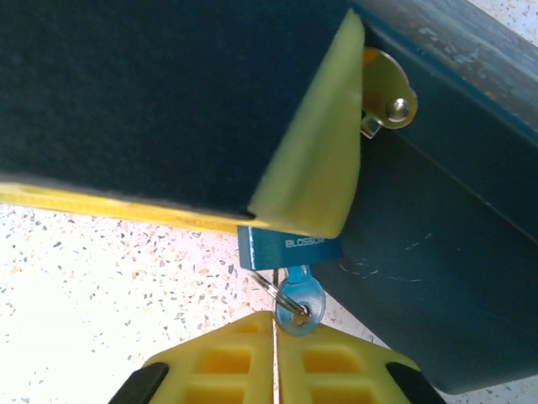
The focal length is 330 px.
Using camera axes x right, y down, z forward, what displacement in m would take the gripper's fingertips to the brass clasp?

0.023, -0.059, -0.025

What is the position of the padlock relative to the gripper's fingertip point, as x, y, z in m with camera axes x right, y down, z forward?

0.002, -0.026, -0.021

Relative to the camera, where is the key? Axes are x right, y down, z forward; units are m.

0.007, 0.023, 0.076

